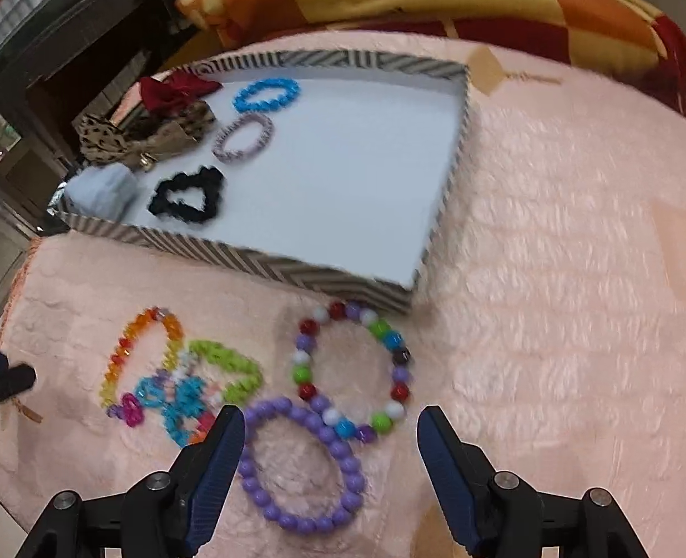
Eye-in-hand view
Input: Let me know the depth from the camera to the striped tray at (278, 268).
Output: 6.8 inches
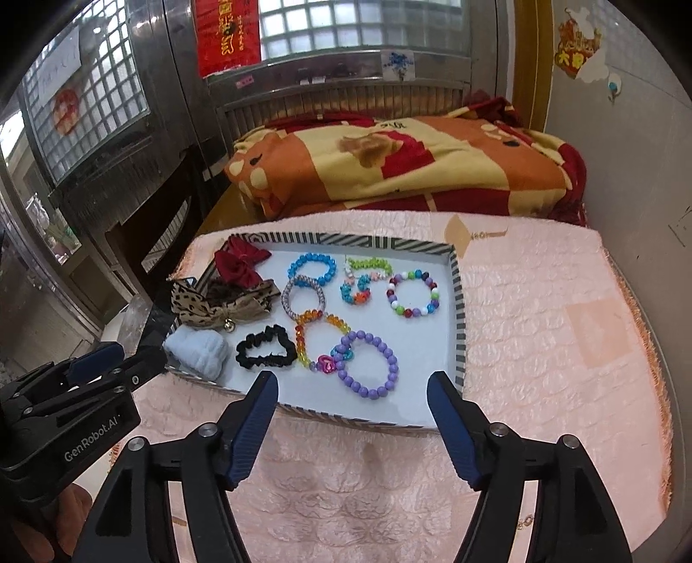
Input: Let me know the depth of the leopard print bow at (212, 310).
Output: 11.4 inches
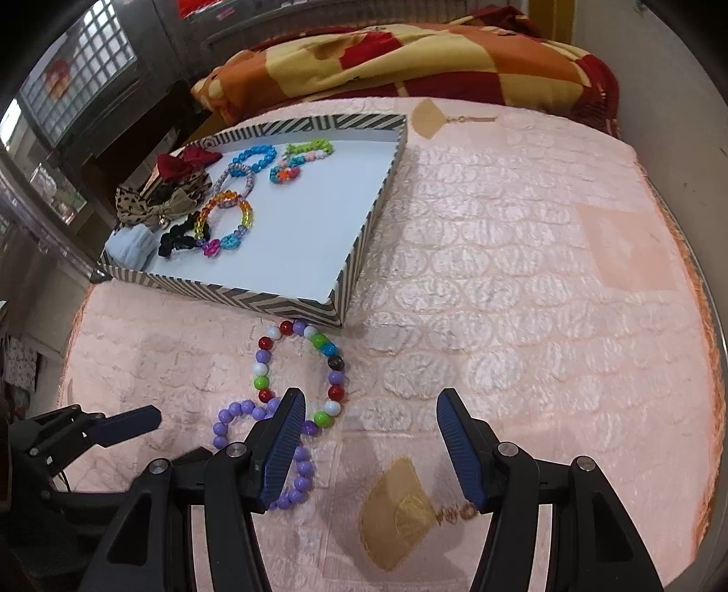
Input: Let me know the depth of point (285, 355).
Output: 6.9 inches
